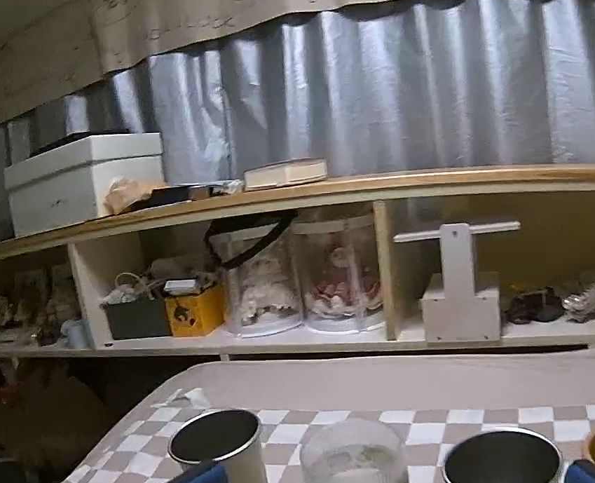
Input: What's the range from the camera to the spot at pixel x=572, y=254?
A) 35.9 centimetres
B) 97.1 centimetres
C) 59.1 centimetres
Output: B)
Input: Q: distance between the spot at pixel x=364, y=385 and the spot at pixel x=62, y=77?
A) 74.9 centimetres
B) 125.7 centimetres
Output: B)
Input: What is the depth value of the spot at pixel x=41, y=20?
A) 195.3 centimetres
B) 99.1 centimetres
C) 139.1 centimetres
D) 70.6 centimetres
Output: C)
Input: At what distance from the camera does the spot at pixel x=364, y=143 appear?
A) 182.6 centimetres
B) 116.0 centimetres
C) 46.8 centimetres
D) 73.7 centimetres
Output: B)
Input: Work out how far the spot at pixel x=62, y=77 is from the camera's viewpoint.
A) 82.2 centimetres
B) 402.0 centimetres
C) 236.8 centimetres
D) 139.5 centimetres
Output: D)
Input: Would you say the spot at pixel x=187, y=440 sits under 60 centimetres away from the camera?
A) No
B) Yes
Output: B)
